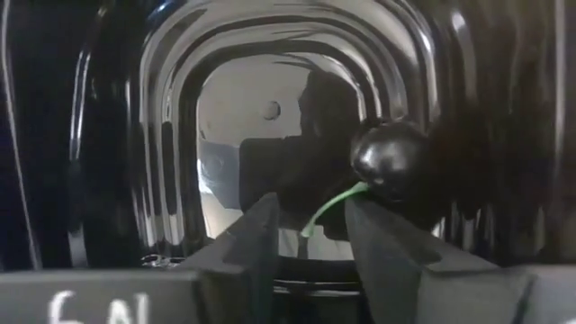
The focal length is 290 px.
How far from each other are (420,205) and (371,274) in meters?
0.044

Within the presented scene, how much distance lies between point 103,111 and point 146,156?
26 mm

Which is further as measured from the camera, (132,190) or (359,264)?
(132,190)

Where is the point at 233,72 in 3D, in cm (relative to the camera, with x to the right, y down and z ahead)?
(-2.3, -3.8, 12.4)

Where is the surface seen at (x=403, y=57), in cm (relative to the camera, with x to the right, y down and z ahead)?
(4.4, -4.0, 10.9)

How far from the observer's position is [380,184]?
104mm

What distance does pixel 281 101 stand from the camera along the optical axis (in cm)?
12.0

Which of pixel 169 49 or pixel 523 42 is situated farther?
pixel 169 49

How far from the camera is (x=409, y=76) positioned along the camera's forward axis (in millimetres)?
110

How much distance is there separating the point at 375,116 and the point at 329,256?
6.2cm

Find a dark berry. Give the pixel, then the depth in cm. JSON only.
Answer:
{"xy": [388, 157], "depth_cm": 10.0}

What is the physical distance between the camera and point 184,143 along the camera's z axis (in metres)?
0.133

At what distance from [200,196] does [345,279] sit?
0.243 ft

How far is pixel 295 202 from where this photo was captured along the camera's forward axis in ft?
0.407

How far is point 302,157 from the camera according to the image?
121 millimetres

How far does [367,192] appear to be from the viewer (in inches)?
4.49

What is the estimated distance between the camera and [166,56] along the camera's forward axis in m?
0.126
